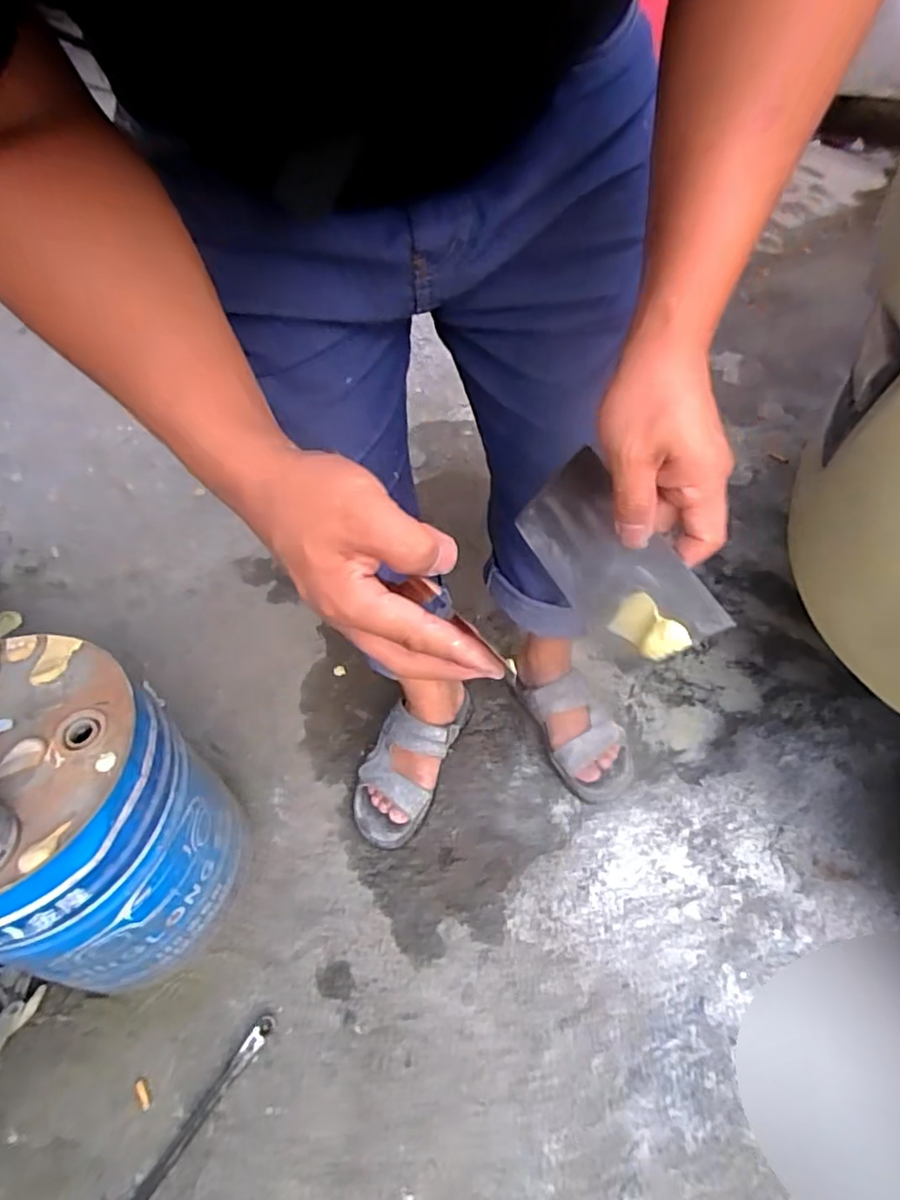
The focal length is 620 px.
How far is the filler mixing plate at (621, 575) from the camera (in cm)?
37.8
